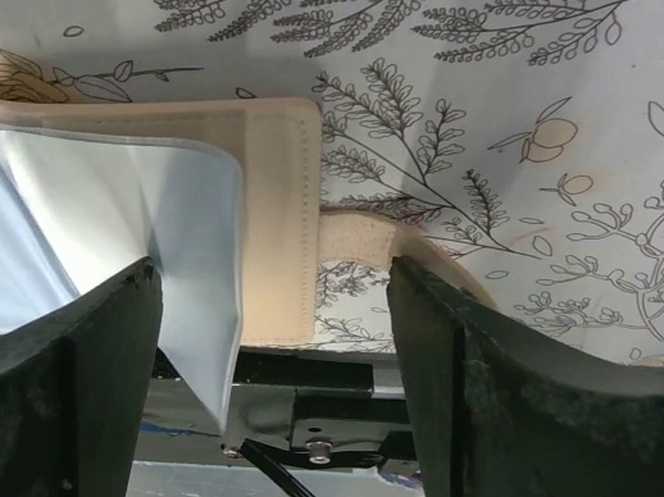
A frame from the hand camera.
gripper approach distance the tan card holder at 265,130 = 0.009m
